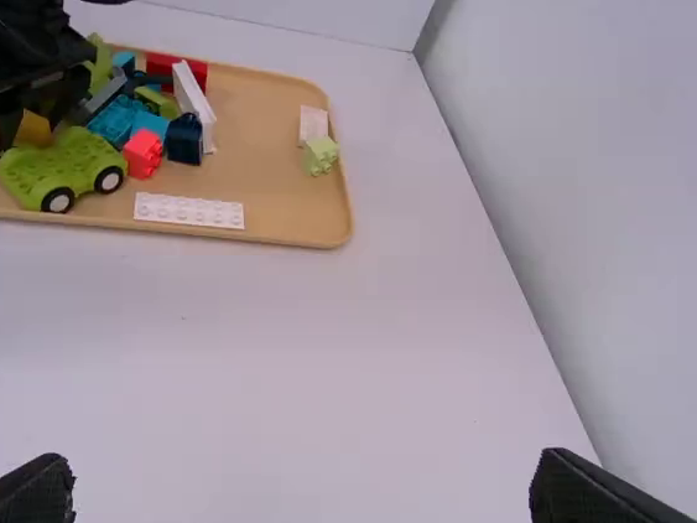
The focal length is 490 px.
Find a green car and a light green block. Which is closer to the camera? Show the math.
Green car: pixel (46, 177), depth ≈ 39.4 cm
Light green block: pixel (321, 151), depth ≈ 49.9 cm
Compare the depths: 39.4 < 49.9
Answer: green car
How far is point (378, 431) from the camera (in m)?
0.376
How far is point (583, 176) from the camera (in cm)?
47.5
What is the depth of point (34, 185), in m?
0.387
